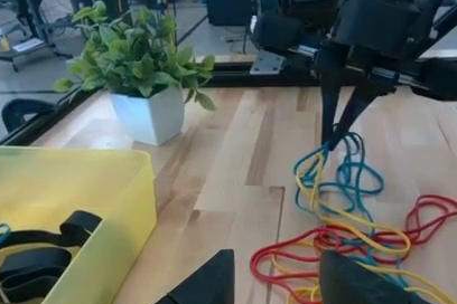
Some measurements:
For alignment with the bin at <124, 210>, what lateral step should the arm take? (in centimetres) Return JSON. Use signs: + is right. Answer: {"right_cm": -10.2}
How far in the gripper's pointing direction does the bin at <124, 210> lie beyond the fingertips? (in centimetres) Return JSON. Answer: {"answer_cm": 16.1}
